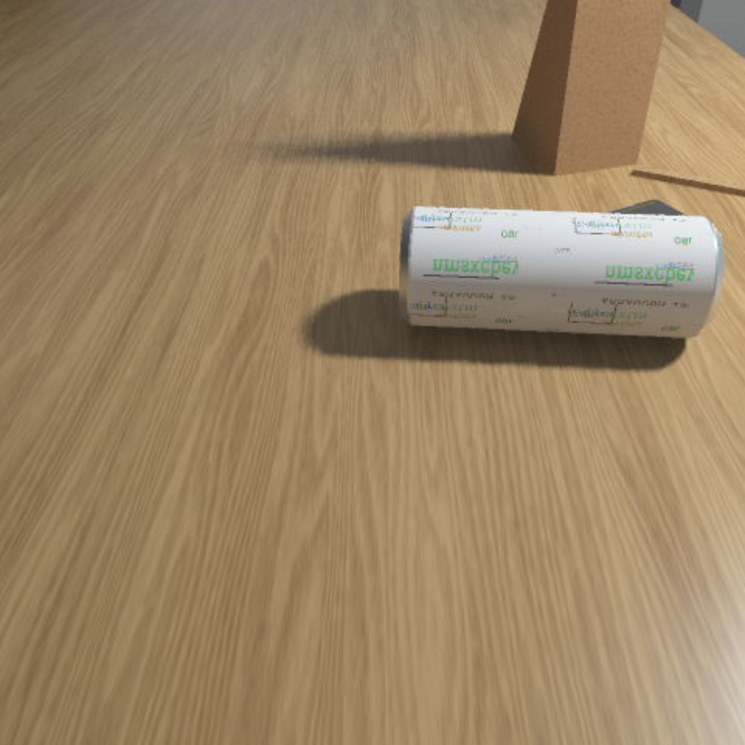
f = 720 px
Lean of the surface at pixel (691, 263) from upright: 44°
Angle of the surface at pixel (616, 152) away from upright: 0°
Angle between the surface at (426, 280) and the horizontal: 72°
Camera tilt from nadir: 51°
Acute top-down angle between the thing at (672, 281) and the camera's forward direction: 82°
